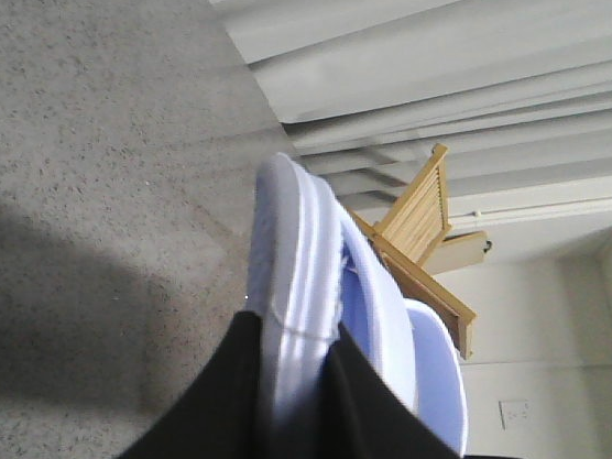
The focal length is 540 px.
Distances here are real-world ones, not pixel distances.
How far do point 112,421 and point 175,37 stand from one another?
375 millimetres

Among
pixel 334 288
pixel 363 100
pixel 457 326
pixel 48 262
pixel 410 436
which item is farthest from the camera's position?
pixel 457 326

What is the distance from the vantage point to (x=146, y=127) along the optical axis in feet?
1.557

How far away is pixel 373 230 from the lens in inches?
37.27

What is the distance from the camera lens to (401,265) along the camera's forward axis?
943 millimetres

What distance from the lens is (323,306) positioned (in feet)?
0.317

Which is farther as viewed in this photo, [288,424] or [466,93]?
[466,93]

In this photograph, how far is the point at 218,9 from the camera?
2.247 feet

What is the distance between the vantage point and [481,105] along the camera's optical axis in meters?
0.906

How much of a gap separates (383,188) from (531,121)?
0.354 m

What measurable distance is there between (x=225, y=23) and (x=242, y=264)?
32.1 cm

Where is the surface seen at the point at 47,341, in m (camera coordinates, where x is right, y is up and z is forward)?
(-0.156, -0.068, 0.330)

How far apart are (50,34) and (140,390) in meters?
0.268

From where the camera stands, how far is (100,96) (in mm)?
411

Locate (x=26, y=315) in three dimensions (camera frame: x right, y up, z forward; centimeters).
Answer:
(-16.2, -5.0, 31.5)

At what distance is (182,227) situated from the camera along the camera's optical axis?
1.713ft

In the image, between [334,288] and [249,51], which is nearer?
[334,288]

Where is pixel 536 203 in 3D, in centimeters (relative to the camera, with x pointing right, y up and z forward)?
(55.1, 6.5, 132.5)

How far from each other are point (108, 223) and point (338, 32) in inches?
18.42

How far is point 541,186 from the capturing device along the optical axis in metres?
1.242

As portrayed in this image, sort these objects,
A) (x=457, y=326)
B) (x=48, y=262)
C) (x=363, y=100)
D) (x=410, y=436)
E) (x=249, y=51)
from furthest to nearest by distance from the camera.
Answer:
(x=457, y=326), (x=363, y=100), (x=249, y=51), (x=48, y=262), (x=410, y=436)

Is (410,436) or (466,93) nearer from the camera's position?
(410,436)

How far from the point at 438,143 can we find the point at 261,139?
335mm
